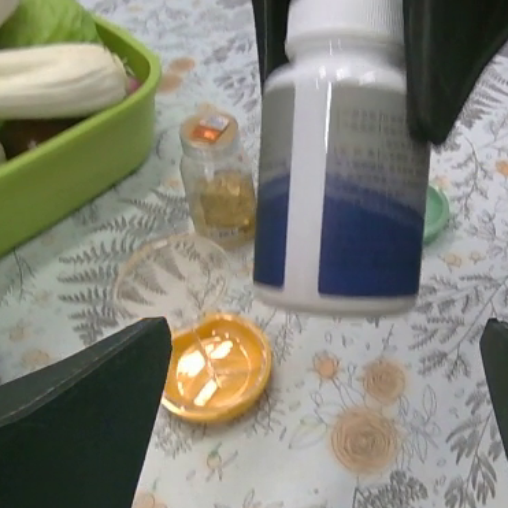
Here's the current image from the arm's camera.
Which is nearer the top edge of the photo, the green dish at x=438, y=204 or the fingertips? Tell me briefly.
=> The green dish at x=438, y=204 is nearer the top of the photo than the fingertips.
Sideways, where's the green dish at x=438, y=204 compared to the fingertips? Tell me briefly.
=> 3.4 in right or so.
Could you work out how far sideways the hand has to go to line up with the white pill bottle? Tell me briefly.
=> Something like 0.2 in right.
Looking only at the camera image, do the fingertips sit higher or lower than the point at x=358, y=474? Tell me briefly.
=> In the camera image, the fingertips appear higher than the point at x=358, y=474.
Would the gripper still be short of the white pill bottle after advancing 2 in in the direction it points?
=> No.
